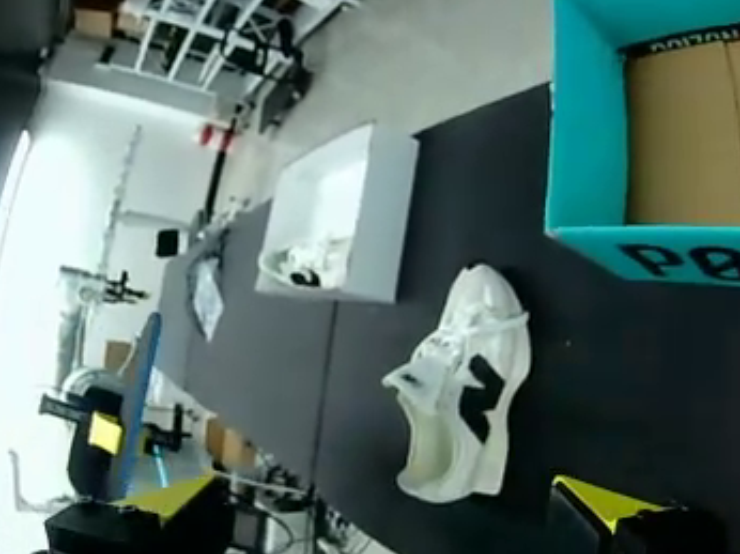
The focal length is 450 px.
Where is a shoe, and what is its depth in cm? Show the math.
Position in the image: (456, 388)
Opposite edges: (427, 498), (482, 265)
Size in the image = sqrt((482 - 427)**2 + (498 - 265)**2) = 239 px
Actual size ~ 27.7 cm
Depth = focal length * actual size / size in the image = 450 * 27.7 / 239 = 52.2 cm
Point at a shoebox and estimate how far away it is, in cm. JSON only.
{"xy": [694, 135], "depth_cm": 36.4}
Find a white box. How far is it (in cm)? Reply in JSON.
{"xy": [347, 189], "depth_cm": 90.5}
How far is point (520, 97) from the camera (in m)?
0.572
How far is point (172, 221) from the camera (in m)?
3.828
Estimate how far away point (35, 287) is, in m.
3.487
